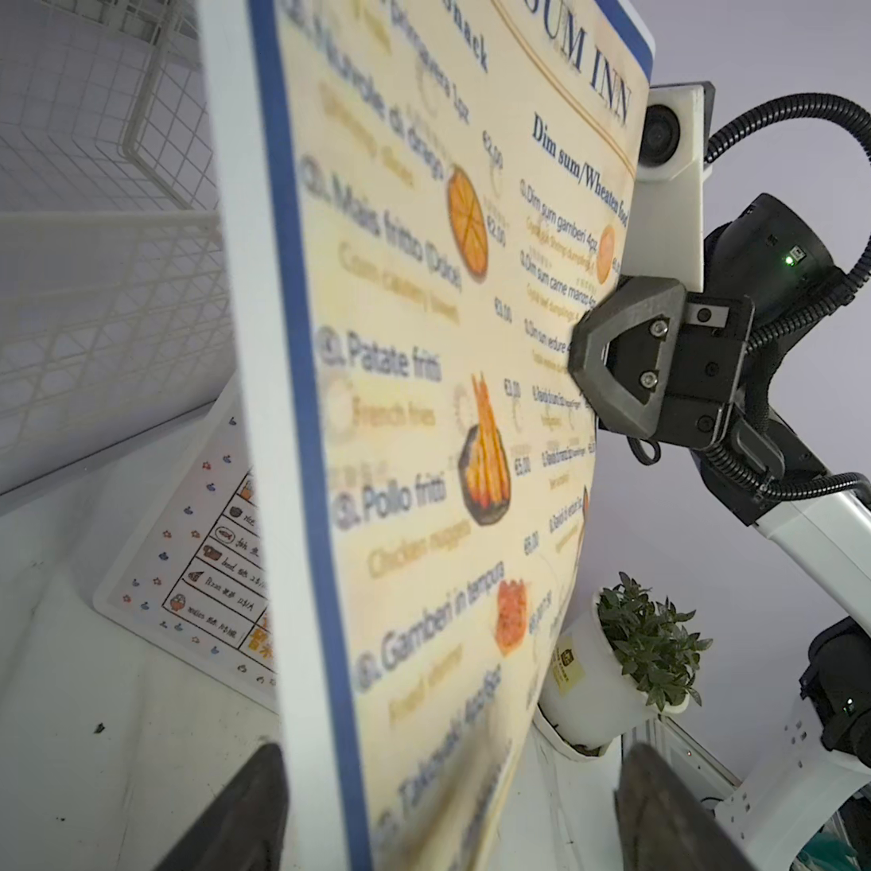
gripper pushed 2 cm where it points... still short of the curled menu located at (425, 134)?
Yes
